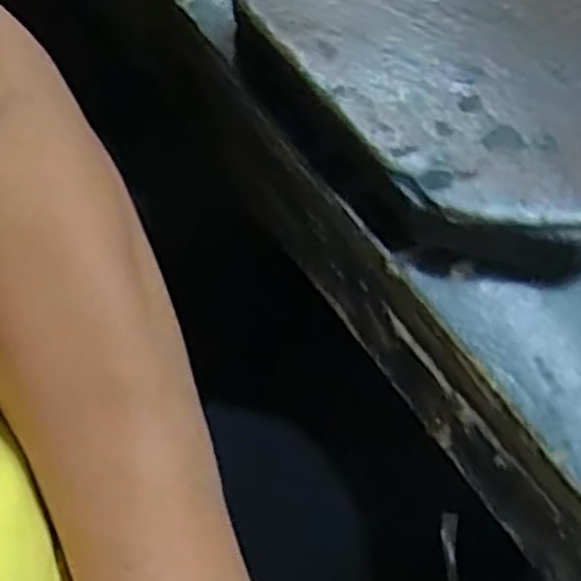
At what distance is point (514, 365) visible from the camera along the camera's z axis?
10.93 inches

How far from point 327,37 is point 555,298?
0.140 meters

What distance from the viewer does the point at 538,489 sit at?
0.905 ft

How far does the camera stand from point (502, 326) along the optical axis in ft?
0.945

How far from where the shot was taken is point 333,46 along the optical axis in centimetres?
33.5

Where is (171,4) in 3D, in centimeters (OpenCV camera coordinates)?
(-5.6, -13.2, 39.0)

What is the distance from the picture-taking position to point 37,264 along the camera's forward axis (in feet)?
0.829

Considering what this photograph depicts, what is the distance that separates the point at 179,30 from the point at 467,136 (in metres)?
0.162

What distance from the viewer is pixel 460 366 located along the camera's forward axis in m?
0.285

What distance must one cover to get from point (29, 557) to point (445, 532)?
0.598 ft

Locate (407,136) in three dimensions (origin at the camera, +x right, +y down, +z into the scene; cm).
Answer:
(4.4, -5.7, 30.8)

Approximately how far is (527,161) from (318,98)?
0.086 metres

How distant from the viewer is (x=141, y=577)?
0.793 ft

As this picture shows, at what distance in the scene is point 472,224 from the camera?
29.1 centimetres

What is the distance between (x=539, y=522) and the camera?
0.288 m

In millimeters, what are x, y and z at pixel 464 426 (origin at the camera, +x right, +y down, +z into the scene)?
(68, 54, 307)

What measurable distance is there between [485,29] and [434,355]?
0.444ft
